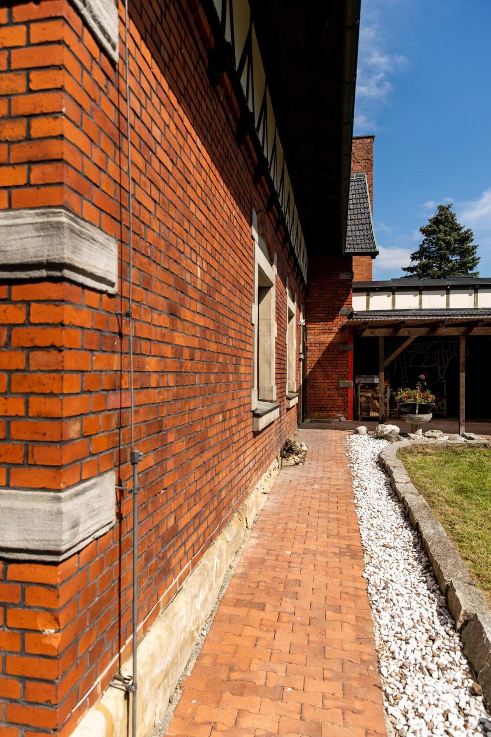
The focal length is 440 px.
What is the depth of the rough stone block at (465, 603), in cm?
279.1
